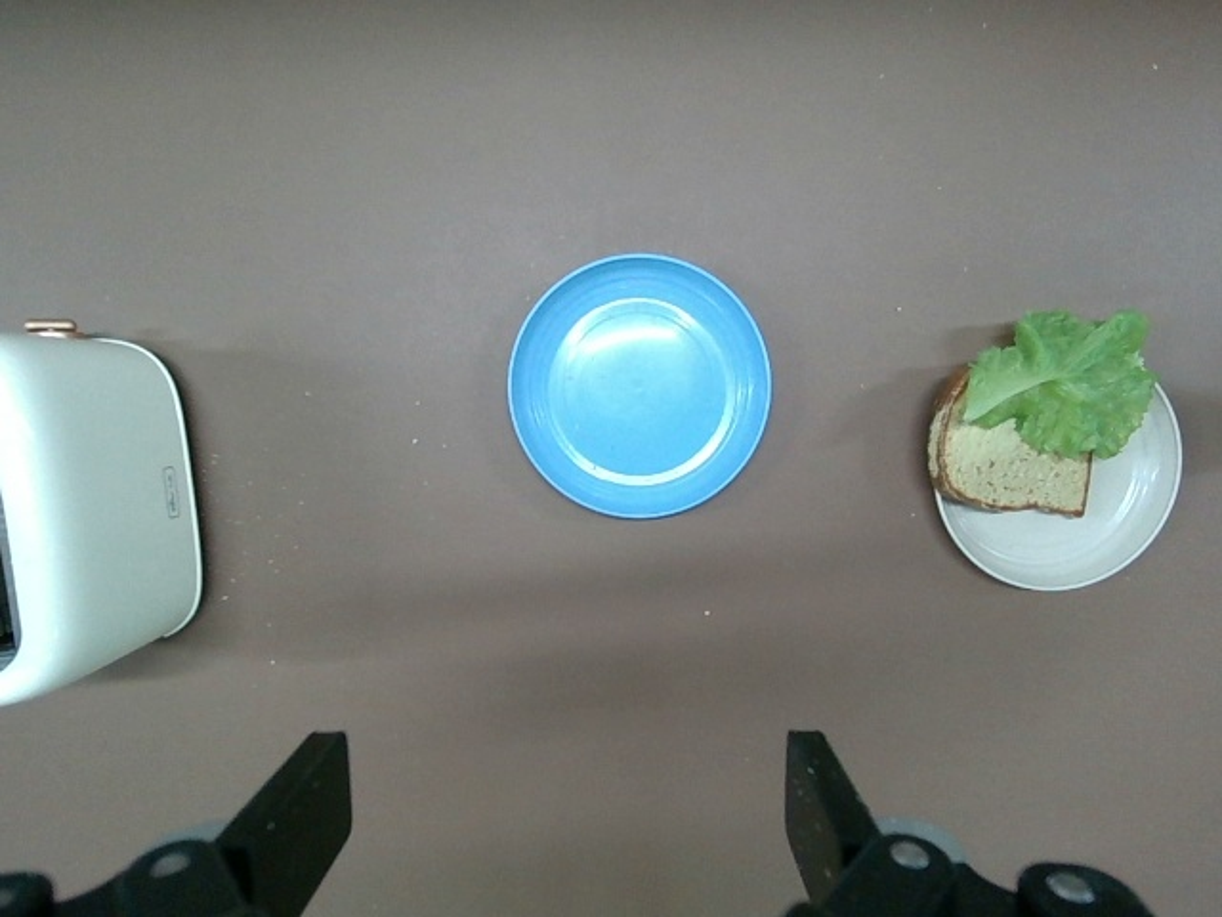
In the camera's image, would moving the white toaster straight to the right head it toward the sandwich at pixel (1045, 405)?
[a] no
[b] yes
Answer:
b
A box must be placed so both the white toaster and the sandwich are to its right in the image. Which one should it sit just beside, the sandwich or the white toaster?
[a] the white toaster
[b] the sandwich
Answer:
a
